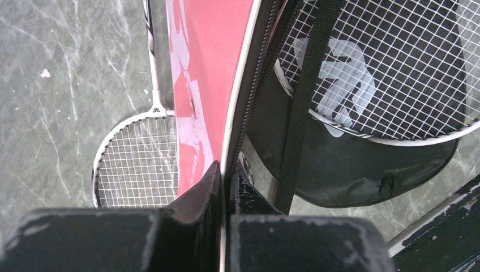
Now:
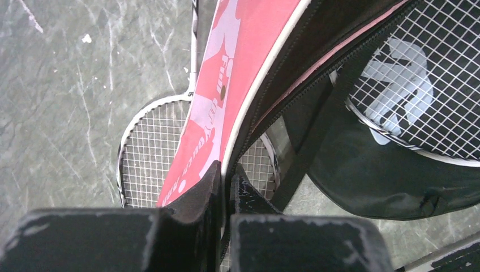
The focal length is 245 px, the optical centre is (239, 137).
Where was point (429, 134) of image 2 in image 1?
[377, 121]
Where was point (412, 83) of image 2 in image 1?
[354, 76]
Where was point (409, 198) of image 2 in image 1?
[368, 183]
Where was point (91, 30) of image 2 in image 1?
[49, 65]
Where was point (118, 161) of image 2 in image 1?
[92, 186]
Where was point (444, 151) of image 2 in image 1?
[393, 135]
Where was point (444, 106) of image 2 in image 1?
[385, 94]
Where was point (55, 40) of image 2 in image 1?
[13, 79]
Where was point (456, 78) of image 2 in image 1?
[390, 68]
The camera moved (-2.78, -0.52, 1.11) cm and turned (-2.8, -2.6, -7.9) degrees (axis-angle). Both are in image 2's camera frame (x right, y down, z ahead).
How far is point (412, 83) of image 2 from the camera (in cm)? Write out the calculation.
In image 1: (354, 76)
Lens distortion: small
Without the rotation = (354, 76) rotated by (2.8, 2.6, 7.9) degrees = (378, 79)
Shift in x = 378 - 412 = -34 px
Pixels from centre = 378 - 239 = 139 px
Depth = (focal length · move right - pixels from centre · move ahead) / shift = (245 · (-2.78) - 139 · 1.11) / (-34) = (-681.1 - 154.29) / (-34) = -835.39 / (-34) = 24.6 cm
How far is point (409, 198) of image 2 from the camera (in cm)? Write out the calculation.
In image 1: (368, 183)
Lens distortion: small
Without the rotation = (368, 183) rotated by (2.8, 2.6, 7.9) degrees = (374, 190)
Shift in x = 374 - 409 = -35 px
Pixels from centre = 374 - 239 = 135 px
Depth = (focal length · move right - pixels from centre · move ahead) / shift = (245 · (-2.78) - 135 · 1.11) / (-35) = (-681.1 - 149.85) / (-35) = -830.95 / (-35) = 23.7 cm
